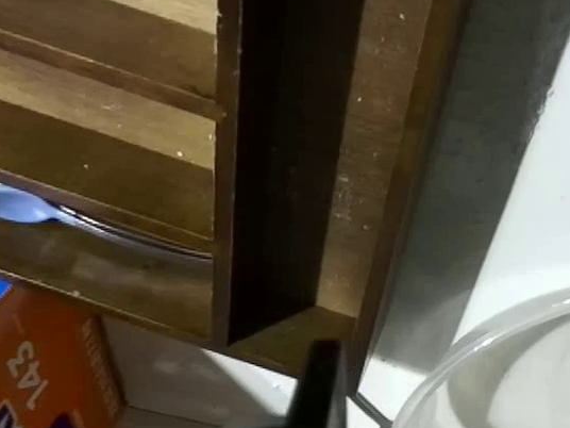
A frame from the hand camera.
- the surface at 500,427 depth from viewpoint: 16.3 in
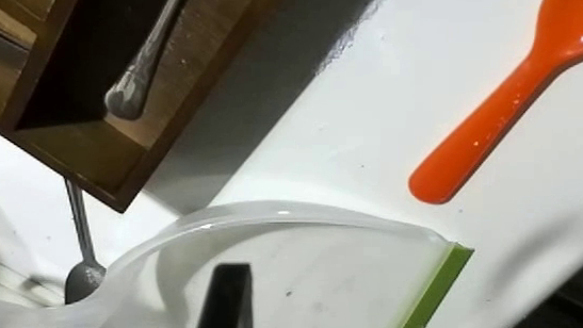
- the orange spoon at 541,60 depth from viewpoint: 13.3 in
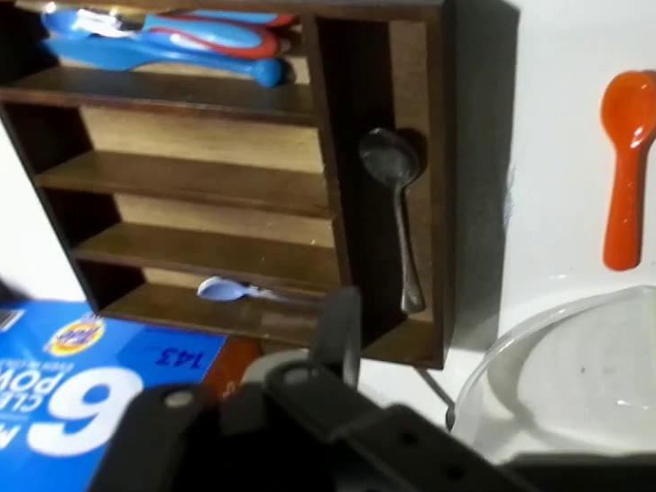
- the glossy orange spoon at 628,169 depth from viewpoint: 15.5 in
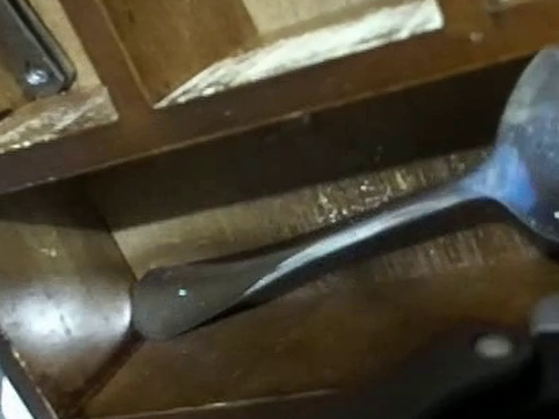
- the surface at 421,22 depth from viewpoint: 6.6 in
